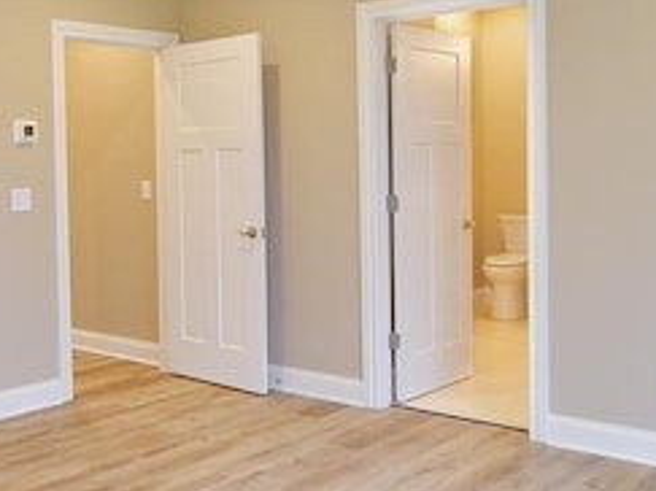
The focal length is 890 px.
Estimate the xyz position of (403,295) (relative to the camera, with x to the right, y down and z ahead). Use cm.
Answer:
(38, 26, 504)

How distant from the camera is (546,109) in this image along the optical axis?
13.9 feet

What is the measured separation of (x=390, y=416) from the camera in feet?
15.7

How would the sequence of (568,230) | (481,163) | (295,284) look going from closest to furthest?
(568,230) → (295,284) → (481,163)

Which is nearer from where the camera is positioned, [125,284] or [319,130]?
[319,130]

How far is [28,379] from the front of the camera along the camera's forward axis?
468 cm

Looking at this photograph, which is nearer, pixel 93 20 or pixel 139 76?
pixel 93 20

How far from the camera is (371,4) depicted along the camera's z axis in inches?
185

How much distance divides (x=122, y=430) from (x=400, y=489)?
4.83 ft

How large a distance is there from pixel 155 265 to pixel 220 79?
1418 mm

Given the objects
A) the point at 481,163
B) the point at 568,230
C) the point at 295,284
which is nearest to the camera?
the point at 568,230

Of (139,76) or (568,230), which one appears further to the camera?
(139,76)

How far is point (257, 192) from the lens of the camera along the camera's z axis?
16.5 ft

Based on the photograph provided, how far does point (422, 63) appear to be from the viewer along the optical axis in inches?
199

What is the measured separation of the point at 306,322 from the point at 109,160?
190 centimetres

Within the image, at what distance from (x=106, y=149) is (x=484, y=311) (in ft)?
11.8

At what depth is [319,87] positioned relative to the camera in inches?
195

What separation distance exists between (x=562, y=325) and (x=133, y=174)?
2.94m

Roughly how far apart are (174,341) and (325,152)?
5.13ft

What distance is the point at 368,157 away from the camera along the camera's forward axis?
482 centimetres

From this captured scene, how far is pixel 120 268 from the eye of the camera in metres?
6.02

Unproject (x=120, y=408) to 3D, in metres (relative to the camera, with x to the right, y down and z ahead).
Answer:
(-1.15, 0.90, 4.81)

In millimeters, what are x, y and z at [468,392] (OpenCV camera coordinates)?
(752, 817, 5279)
